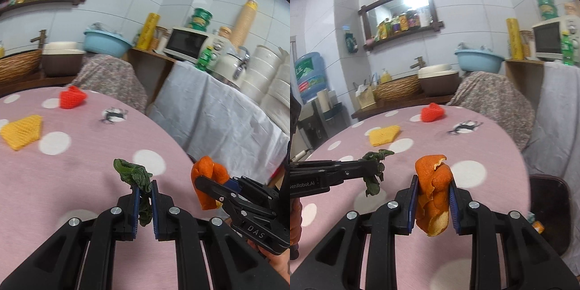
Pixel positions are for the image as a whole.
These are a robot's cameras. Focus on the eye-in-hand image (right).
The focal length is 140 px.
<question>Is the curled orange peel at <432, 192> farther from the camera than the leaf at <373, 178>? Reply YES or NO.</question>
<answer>NO</answer>
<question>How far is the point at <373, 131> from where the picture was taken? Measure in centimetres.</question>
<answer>~43.5 centimetres</answer>
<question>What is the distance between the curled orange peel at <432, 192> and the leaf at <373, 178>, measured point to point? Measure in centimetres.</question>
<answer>~8.7 centimetres</answer>
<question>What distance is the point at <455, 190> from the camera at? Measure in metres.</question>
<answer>~0.095 metres</answer>
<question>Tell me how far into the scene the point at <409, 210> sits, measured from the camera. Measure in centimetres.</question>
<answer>~7.6 centimetres</answer>
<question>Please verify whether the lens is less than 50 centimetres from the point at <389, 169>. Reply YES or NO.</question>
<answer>YES</answer>
